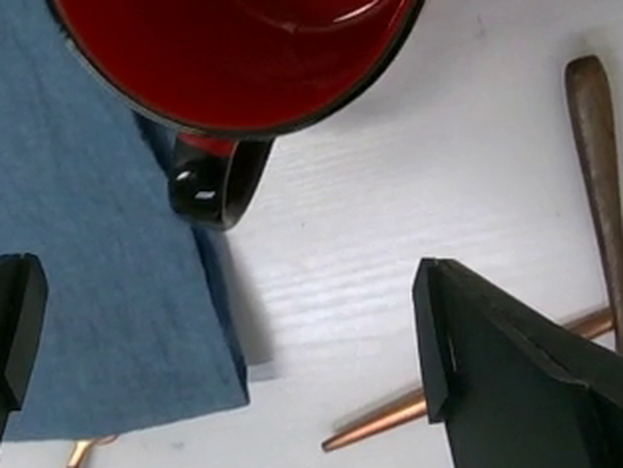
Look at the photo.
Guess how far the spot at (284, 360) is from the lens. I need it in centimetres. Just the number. 29.7
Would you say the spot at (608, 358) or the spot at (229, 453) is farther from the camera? spot at (229, 453)
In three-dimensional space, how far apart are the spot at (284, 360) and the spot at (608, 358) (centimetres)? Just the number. 20.7
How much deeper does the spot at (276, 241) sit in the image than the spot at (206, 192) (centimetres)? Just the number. 8.4
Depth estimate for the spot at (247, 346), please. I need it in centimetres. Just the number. 29.9
